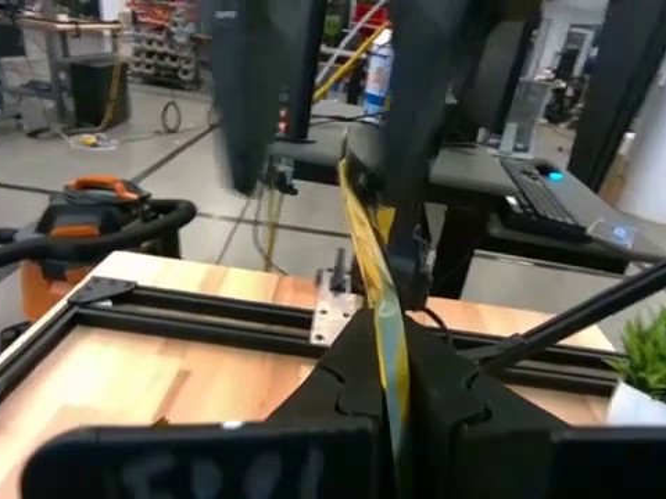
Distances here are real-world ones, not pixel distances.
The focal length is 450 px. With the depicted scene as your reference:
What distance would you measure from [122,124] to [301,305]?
4.376 metres

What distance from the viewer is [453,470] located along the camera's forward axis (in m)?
0.061

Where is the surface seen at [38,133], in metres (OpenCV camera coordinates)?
(-2.465, -0.970, 3.835)

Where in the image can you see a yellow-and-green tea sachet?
(379, 312)

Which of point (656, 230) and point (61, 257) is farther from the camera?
point (656, 230)

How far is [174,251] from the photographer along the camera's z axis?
5.253 ft

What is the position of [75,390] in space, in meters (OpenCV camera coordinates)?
(-0.257, 0.141, 0.454)

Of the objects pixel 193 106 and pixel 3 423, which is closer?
pixel 3 423

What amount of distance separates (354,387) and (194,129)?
4.761 meters

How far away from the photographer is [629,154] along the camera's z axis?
364.3cm

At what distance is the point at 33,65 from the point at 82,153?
42.62 inches

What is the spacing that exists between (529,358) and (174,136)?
429.0 centimetres

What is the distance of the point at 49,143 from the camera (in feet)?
12.164

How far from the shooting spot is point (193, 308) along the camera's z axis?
0.580 meters

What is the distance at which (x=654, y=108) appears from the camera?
11.193 feet

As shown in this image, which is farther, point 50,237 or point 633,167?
point 633,167

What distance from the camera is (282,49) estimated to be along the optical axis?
131 mm

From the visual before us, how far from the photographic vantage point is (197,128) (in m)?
4.524
